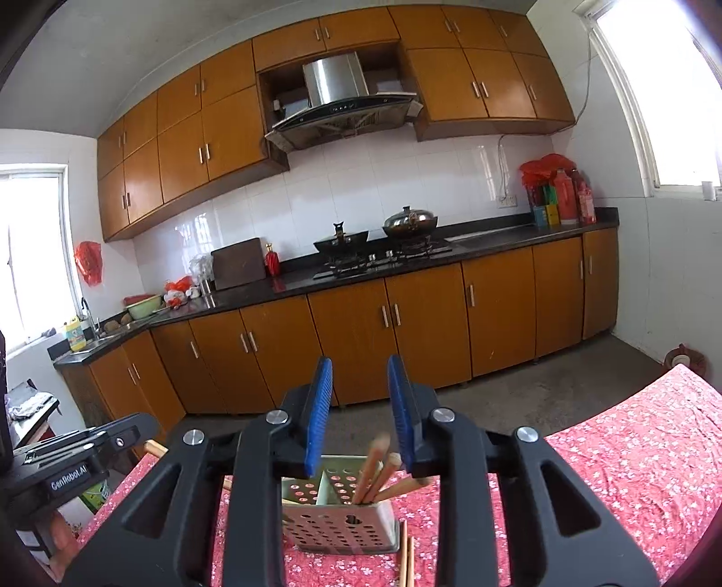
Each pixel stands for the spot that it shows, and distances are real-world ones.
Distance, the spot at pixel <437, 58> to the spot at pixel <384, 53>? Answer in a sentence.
They're about 0.35m apart.
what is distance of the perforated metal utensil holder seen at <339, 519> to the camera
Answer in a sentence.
I'd say 0.19m.
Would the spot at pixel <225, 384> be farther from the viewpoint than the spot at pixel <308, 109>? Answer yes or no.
Yes.
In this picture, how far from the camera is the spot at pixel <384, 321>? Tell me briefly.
1.29m or so.
